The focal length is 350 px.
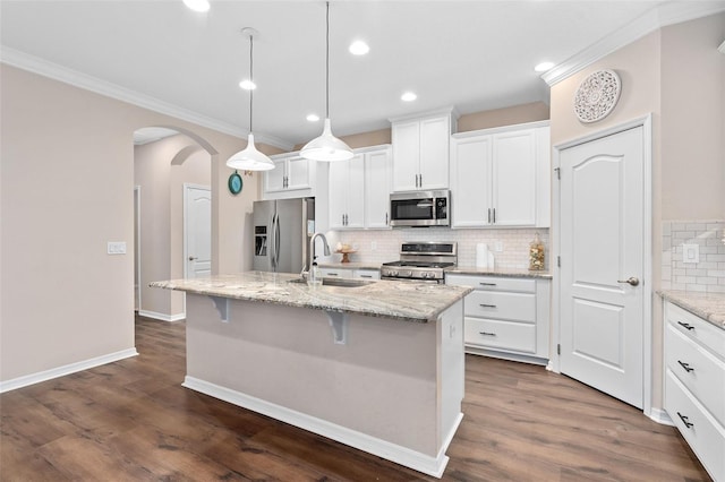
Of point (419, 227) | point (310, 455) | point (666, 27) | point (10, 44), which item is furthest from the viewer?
point (419, 227)

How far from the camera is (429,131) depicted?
4.13 meters

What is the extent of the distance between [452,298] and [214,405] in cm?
194

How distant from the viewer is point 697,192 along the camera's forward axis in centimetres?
225

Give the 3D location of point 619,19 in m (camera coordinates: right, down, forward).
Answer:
(1.78, -1.54, 2.42)

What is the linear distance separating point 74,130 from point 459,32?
351 centimetres

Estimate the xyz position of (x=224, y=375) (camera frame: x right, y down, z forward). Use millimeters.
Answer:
(-1052, 1026, 2662)

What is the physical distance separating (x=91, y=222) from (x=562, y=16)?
434 centimetres

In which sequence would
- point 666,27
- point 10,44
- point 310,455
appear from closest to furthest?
point 310,455 < point 666,27 < point 10,44

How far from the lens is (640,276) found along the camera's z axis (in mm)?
2459

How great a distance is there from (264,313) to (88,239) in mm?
2214

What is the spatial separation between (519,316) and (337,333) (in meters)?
2.13

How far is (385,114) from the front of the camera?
4293 mm

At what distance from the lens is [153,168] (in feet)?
17.6

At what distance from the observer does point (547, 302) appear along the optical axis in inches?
128

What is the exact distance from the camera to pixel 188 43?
2729 mm

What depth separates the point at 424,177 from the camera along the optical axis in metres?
4.16

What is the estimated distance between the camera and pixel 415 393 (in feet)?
6.09

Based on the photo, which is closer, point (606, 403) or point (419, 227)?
point (606, 403)

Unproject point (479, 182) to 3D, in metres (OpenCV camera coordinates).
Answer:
(1.30, -0.65, 3.88)

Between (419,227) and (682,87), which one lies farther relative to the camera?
(419,227)

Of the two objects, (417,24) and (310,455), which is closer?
(310,455)

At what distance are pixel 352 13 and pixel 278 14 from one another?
1.68 feet
